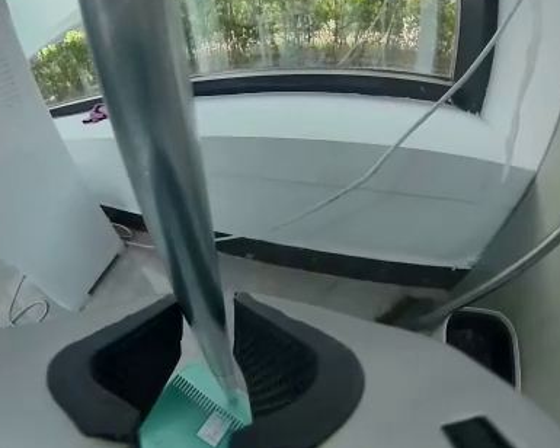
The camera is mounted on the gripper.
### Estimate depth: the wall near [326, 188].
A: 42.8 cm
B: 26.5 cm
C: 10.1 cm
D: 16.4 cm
A

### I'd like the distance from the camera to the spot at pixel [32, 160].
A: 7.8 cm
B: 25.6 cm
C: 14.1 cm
B

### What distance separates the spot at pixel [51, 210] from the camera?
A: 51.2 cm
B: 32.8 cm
B

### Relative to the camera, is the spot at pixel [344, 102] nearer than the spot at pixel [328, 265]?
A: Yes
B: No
A

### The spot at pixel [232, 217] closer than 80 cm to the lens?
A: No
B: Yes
B

